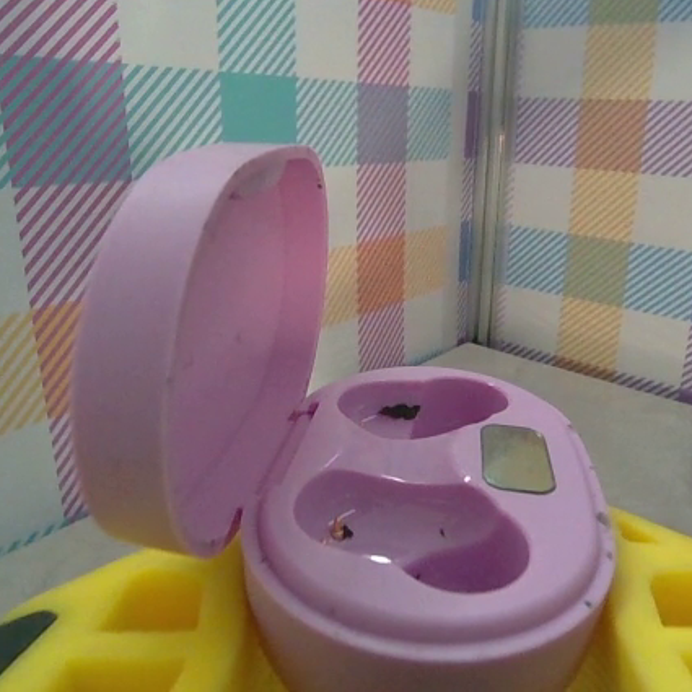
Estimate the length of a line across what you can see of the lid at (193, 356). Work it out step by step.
Real size ≈ 4.1 cm
Edges: (158, 546), (233, 144)
Size in the image = sqrt((233 - 158)^2 + (546 - 144)^2) = 409 px
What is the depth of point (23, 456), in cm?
47.6
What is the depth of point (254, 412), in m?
0.091
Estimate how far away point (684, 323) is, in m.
0.804
